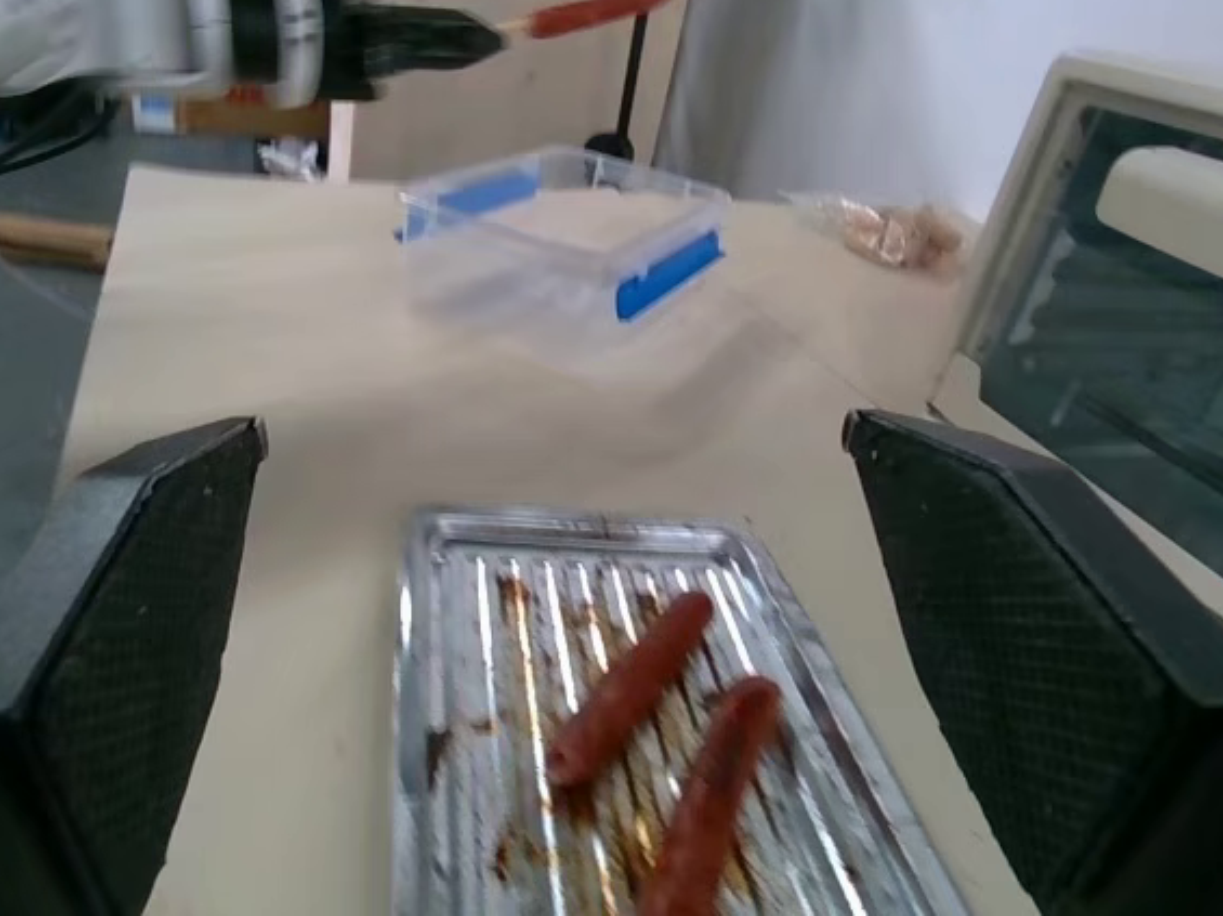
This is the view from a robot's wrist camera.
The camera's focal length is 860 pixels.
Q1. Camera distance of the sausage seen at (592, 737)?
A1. 23.4 cm.

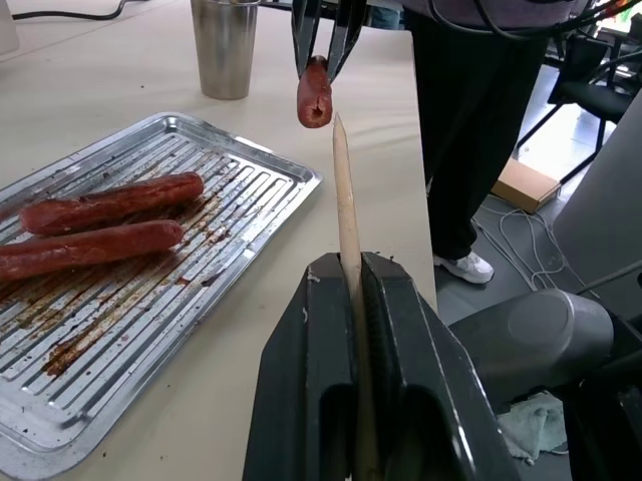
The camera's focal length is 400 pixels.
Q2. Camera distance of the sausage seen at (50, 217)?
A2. 19.9 cm.

